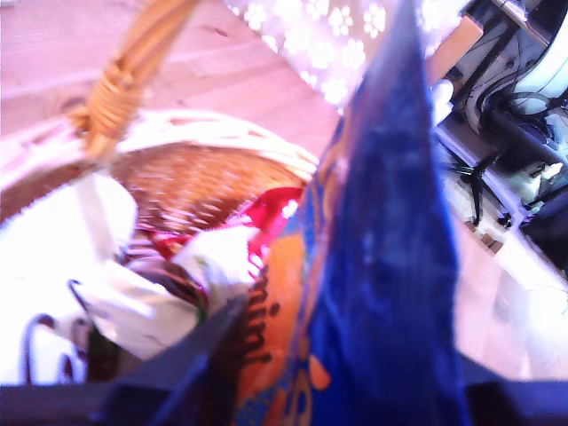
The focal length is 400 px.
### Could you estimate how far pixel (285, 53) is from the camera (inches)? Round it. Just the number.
22

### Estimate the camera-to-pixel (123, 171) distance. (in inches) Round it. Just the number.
7

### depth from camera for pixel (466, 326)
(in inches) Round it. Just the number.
16

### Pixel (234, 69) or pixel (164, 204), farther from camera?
pixel (234, 69)

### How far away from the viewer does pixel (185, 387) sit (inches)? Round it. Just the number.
3

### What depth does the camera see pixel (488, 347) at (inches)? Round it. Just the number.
16

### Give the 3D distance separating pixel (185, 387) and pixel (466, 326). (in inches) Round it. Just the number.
15

